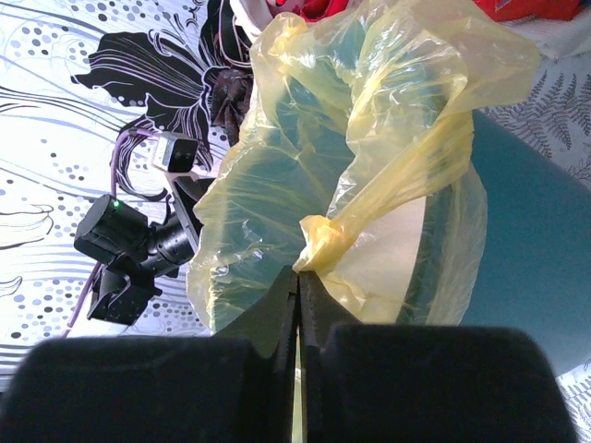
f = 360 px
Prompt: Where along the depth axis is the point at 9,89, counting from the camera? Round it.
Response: 0.66 m

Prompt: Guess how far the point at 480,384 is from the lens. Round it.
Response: 0.03 m

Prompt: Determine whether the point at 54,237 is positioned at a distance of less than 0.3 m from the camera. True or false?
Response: False

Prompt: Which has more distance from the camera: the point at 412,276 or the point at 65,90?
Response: The point at 65,90

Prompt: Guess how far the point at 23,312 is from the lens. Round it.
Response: 0.74 m

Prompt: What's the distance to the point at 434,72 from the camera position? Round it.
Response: 0.13 m

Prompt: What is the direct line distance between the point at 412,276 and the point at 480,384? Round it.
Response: 0.11 m

